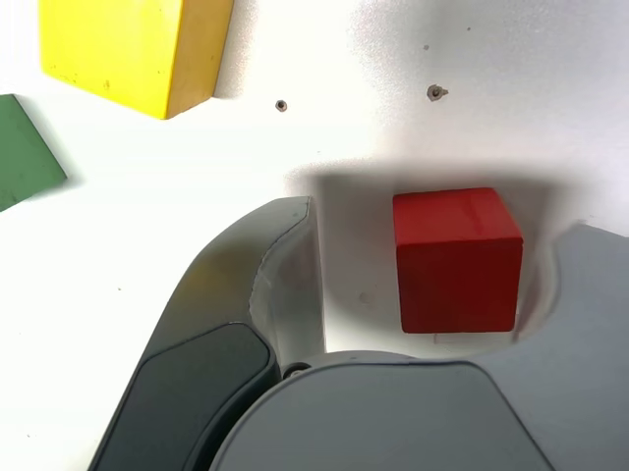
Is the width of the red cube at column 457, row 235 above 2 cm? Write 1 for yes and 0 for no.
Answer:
1
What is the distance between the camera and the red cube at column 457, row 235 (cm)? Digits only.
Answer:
11.8
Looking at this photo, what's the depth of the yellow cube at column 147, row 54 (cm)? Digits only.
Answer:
10.9
